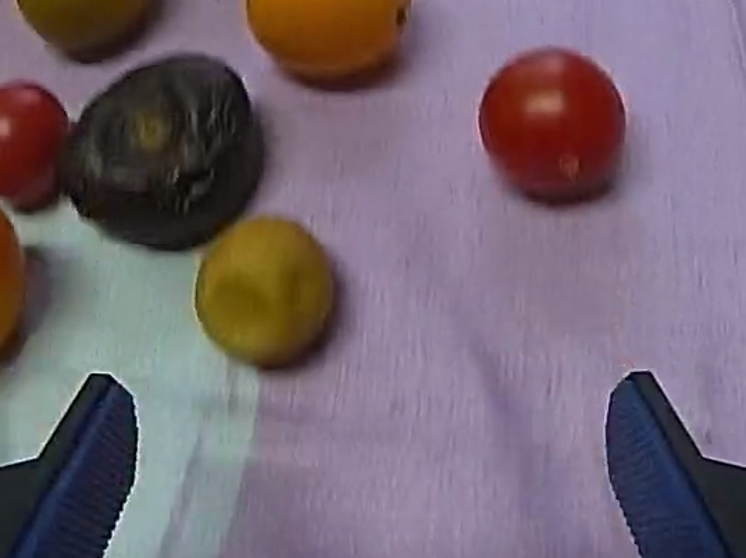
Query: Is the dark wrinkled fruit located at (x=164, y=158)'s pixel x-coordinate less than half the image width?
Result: Yes
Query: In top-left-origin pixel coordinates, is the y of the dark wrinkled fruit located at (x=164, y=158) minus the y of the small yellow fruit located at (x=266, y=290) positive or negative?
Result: Negative
